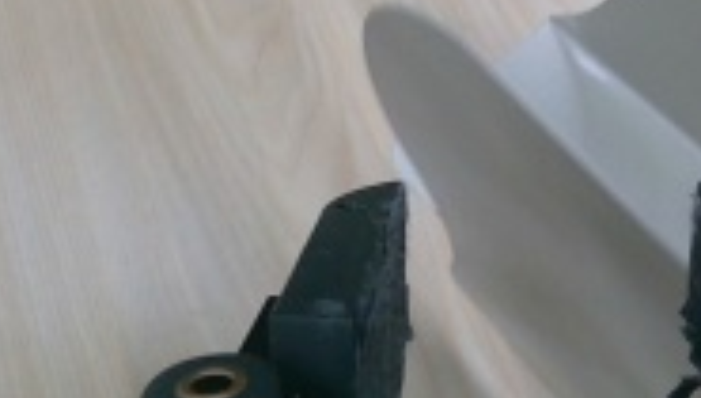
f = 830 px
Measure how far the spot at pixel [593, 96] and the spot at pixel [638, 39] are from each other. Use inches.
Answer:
1.0in
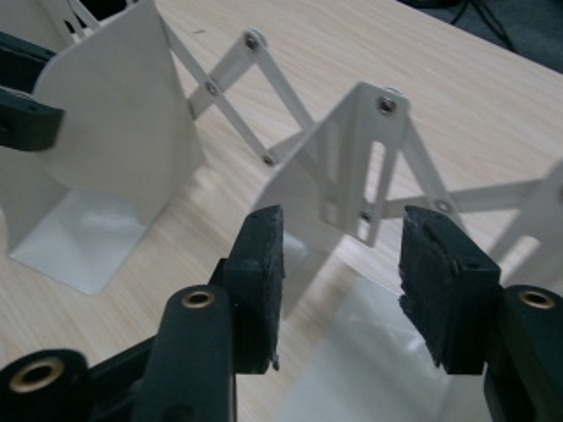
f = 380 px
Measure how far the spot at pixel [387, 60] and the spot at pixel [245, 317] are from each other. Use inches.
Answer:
16.1in
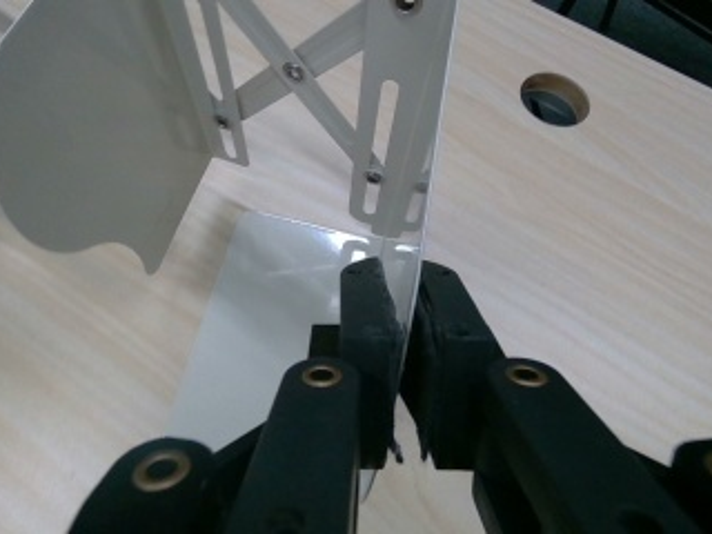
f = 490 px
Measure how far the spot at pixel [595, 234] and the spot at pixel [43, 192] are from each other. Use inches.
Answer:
11.2in
